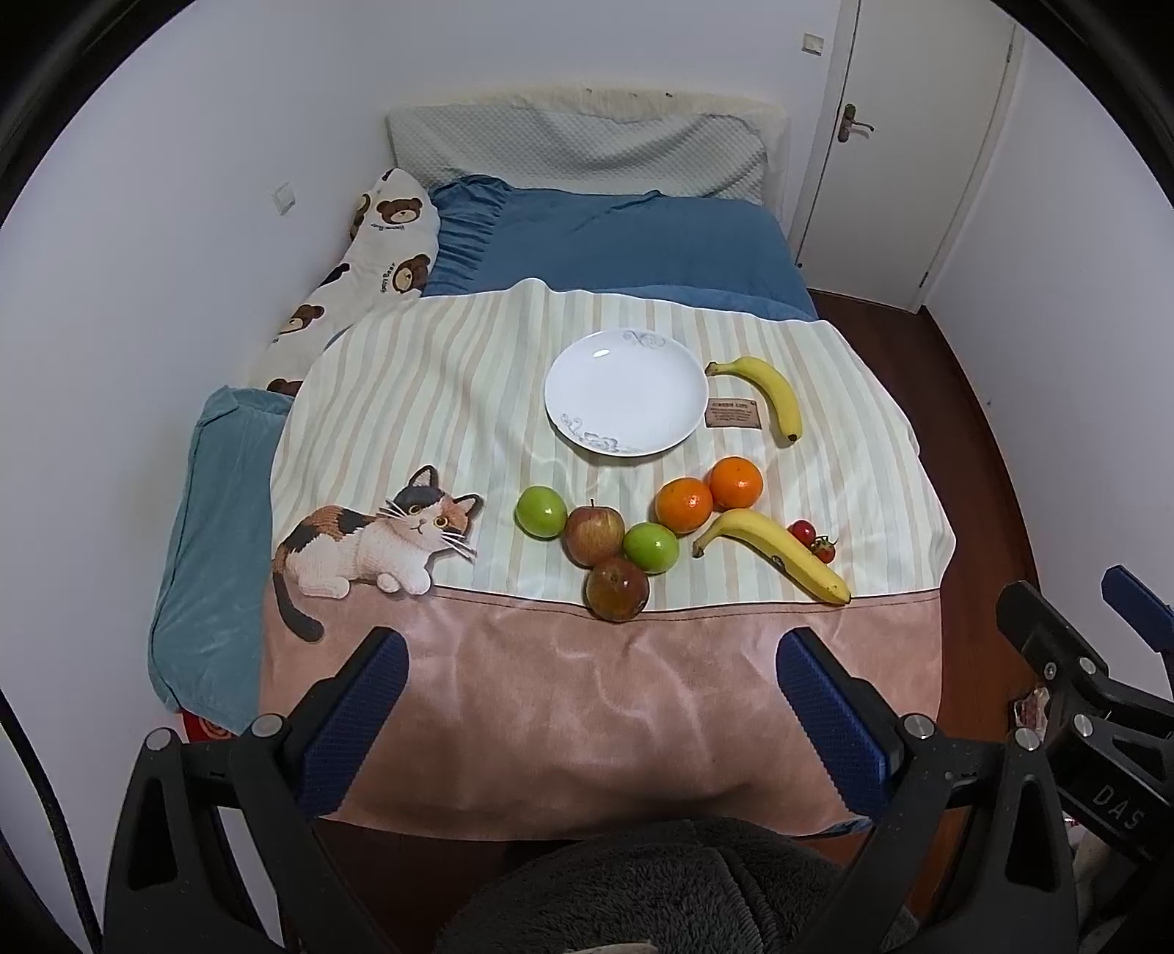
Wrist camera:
**The blanket at [588, 704] vs the blue sheet at [624, 242], which is nearer the lens?**
the blanket

**Tell me the width of the white plate at [624, 392] in the real world.**
around 179 millimetres

**Please estimate how far the white plate at [624, 392] lies from the bear-print cushion at [367, 257].**
around 932 millimetres

**How far off is the banana at [767, 392] from whoever took this picture?**
around 470 millimetres

